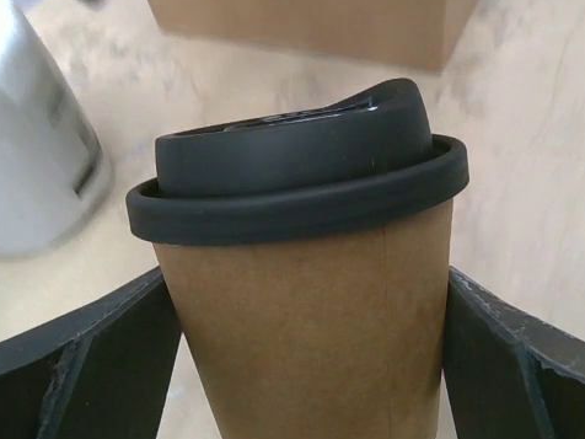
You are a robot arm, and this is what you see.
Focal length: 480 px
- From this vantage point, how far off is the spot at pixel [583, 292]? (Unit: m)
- 0.211 m
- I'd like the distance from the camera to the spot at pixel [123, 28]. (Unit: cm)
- 45.4 cm
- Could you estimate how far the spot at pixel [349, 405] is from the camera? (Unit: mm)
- 113 mm
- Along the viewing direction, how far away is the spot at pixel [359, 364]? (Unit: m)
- 0.109 m
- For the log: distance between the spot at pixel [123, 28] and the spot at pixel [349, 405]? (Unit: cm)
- 44.1 cm
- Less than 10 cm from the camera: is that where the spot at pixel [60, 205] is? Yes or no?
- no
